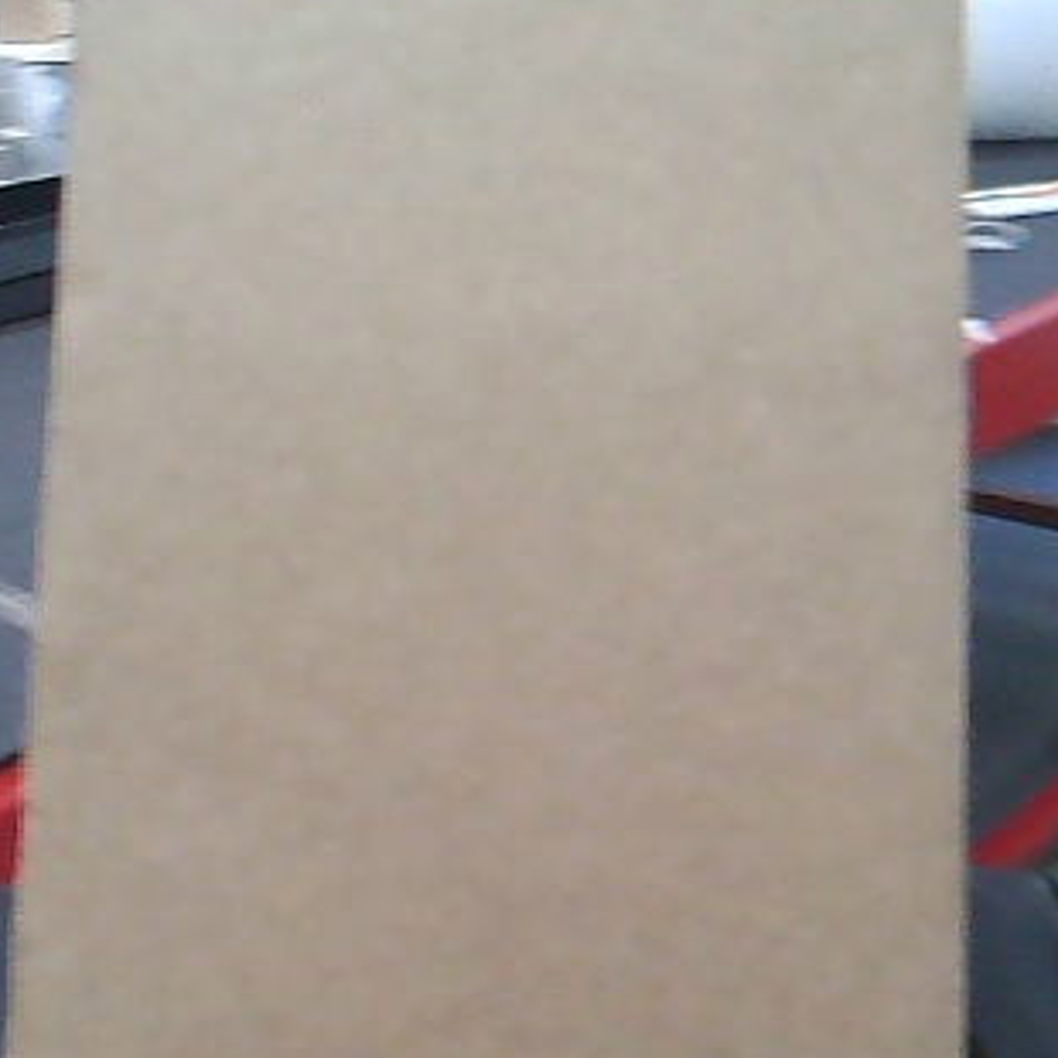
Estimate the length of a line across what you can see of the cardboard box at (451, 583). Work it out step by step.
True size ~ 4.9 cm
Opposite edges: (39, 583), (964, 583)
Size in the image = 964 - 39 = 925 px
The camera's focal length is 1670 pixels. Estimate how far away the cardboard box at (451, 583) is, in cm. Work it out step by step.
Depth = focal length * true size / size in the image = 1670 * 4.9 / 925 = 8.8 cm
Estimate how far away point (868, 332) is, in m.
0.09
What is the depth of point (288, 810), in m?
0.09
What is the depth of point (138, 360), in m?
0.09
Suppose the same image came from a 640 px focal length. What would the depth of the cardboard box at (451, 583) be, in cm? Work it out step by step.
Depth = focal length * true size / size in the image = 640 * 4.9 / 925 = 3.4 cm
